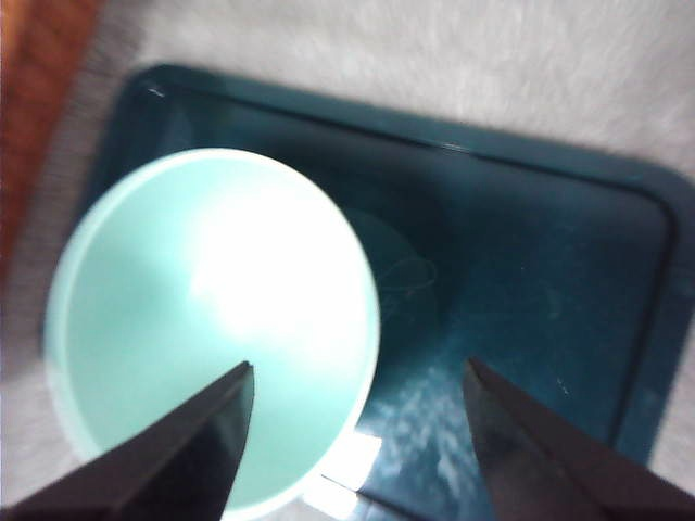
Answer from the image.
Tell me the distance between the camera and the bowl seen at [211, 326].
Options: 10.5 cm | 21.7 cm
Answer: 21.7 cm
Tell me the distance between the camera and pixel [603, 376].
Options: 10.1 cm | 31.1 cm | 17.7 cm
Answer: 17.7 cm
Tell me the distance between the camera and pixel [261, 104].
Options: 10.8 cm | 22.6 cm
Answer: 22.6 cm
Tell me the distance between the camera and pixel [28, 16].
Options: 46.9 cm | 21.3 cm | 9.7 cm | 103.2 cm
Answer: 21.3 cm
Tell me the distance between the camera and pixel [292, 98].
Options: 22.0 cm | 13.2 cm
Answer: 22.0 cm
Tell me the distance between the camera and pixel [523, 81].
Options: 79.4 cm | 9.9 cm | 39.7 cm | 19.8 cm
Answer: 19.8 cm
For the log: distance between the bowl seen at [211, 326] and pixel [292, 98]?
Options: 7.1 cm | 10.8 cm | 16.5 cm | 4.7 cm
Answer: 10.8 cm
